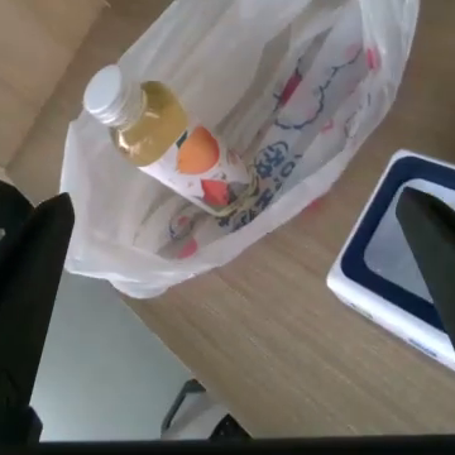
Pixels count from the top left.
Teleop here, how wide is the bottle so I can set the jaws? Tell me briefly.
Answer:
Best guess: 5.5 cm.
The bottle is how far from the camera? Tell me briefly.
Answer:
The depth is 30.1 cm.
